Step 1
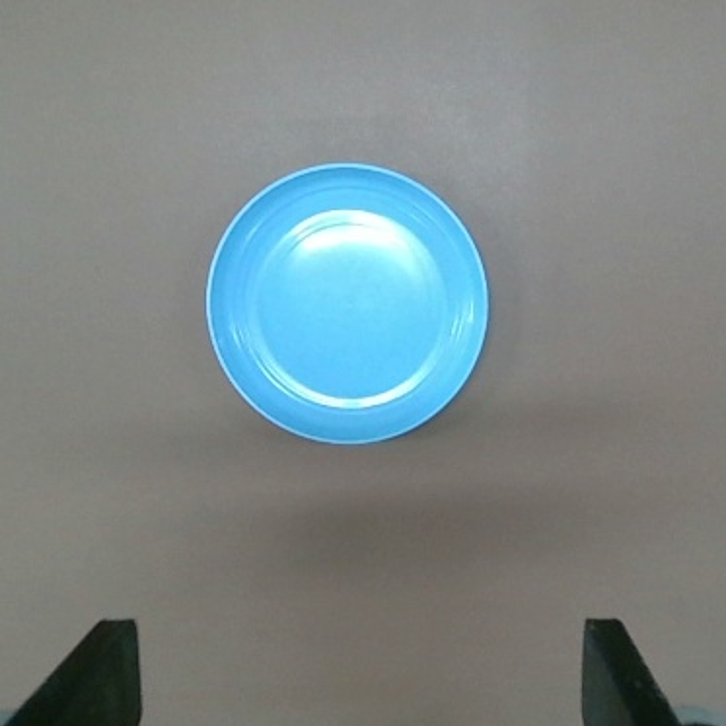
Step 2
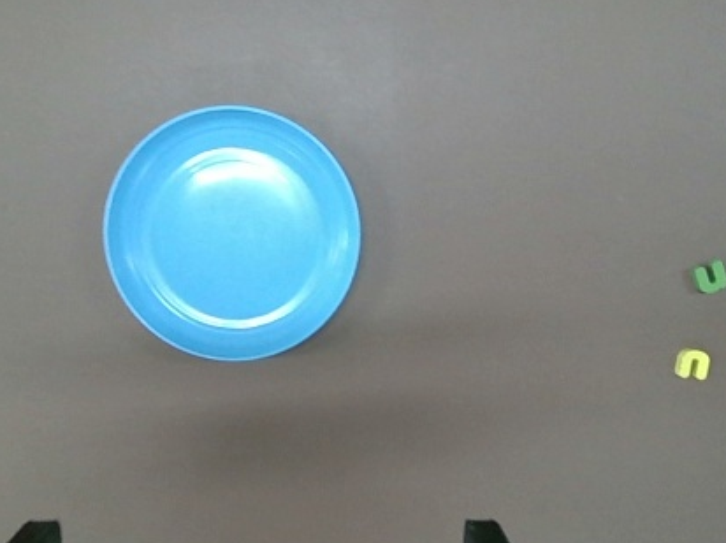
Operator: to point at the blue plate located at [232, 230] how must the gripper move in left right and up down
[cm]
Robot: Left: 5.0 centimeters, then up: 6.6 centimeters.
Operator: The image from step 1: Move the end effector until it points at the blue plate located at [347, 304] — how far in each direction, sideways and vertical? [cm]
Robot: Left: 3.6 centimeters, then up: 6.2 centimeters.
